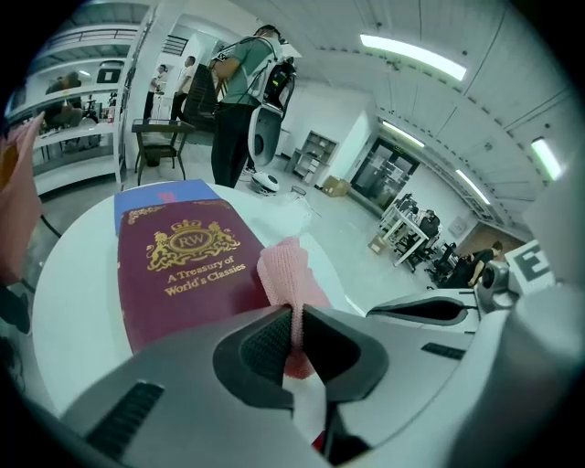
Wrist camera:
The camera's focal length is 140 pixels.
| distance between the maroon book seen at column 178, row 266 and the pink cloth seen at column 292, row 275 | 10 cm |
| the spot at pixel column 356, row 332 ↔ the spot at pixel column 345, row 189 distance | 433 cm |
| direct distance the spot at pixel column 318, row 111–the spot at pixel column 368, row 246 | 339 cm |
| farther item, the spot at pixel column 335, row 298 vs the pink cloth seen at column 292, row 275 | the spot at pixel column 335, row 298 |
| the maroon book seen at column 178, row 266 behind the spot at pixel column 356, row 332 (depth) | 4 cm |
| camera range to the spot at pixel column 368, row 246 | 223 cm |
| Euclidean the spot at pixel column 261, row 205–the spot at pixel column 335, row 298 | 22 cm |
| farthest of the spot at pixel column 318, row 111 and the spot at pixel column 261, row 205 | the spot at pixel column 318, row 111 |
